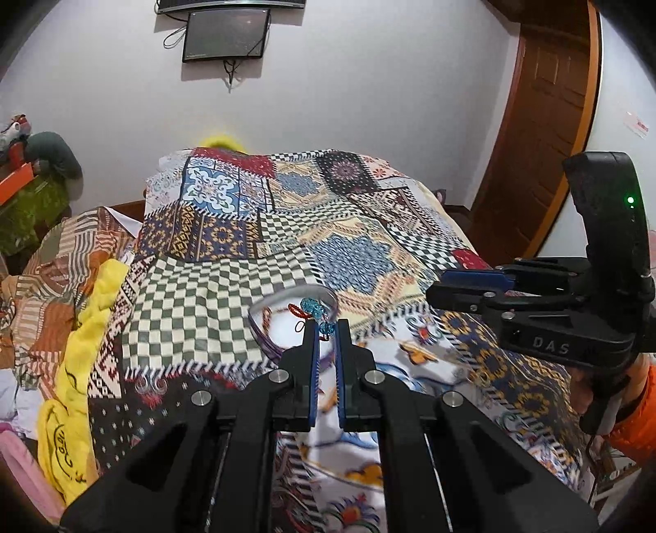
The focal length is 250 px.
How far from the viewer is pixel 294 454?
167mm

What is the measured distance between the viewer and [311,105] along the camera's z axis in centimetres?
117.6

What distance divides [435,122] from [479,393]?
5.891 feet

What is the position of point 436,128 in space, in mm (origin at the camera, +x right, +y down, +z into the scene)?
(764, -969, 1488)

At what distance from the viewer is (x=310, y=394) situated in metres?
0.07

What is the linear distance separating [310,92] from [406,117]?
64.9 centimetres

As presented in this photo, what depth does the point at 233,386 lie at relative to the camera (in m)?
0.21

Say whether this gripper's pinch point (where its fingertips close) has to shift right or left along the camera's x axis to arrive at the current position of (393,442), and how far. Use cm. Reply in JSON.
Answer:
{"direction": "right", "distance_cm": 1.7}

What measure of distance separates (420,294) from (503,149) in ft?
6.81

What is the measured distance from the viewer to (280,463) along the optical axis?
15.8 cm

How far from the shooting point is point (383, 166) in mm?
767

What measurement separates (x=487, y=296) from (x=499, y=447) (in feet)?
0.33

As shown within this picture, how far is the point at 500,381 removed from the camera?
0.20 m

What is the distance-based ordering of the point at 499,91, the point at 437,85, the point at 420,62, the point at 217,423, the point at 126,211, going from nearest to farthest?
the point at 217,423, the point at 126,211, the point at 420,62, the point at 437,85, the point at 499,91

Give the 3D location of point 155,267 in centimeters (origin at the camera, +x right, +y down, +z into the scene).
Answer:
(-25.4, 0.5, 30.6)

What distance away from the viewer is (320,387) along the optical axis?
0.23 m

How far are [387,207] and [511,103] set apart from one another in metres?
1.92

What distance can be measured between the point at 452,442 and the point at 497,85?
2.42m

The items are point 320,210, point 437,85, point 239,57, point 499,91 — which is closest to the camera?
point 320,210

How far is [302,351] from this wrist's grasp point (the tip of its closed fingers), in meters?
0.04

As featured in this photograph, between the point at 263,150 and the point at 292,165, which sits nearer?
the point at 292,165

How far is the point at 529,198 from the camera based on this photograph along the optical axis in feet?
4.59

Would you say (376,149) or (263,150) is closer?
(263,150)

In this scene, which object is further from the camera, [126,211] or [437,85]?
[437,85]

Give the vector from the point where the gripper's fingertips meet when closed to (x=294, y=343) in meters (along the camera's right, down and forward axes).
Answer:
(-0.034, 0.046, 0.115)

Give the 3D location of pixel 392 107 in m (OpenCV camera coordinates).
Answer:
(0.393, -0.973, 1.308)

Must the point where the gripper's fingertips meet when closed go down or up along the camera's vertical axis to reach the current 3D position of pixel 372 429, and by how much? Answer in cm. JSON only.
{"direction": "down", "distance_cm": 1.7}
